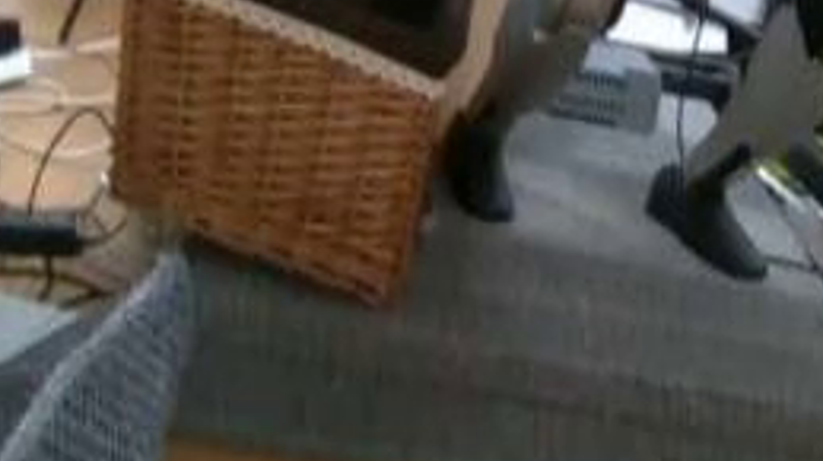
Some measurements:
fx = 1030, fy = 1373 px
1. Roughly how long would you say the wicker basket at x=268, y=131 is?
297 mm.
